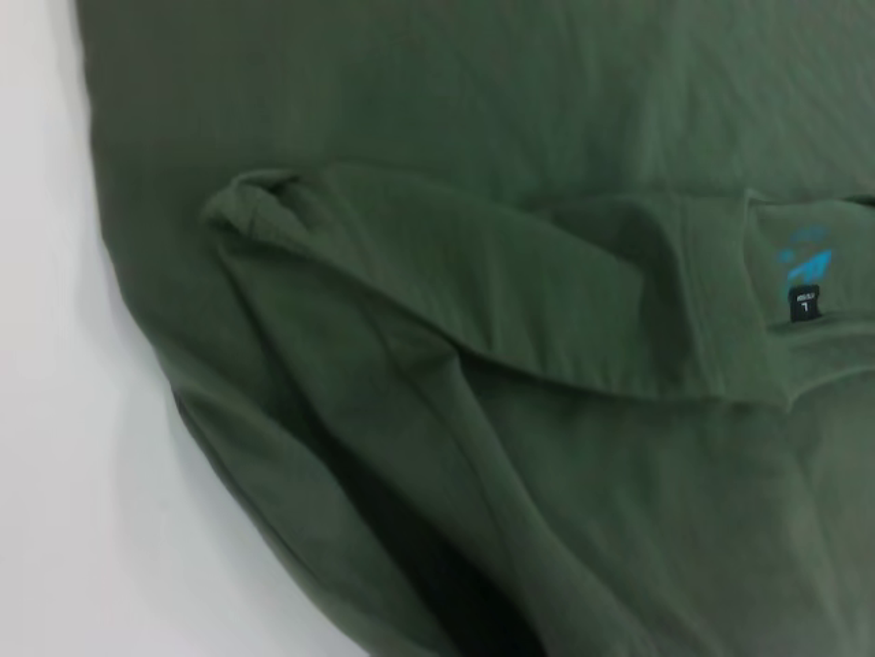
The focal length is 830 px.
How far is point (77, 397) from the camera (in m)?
0.207
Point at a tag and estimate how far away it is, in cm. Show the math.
Pixel: (805, 304)
Edge pixels: (803, 284), (807, 321)
Apparent span = √((807 − 803)² + (321 − 284)²) = 37 px
Physical span ≈ 1.6 cm
Depth = focal length × physical span ÷ apparent span = 830 × 1.6 ÷ 37 = 35.9 cm
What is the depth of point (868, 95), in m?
0.435
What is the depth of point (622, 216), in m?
0.315
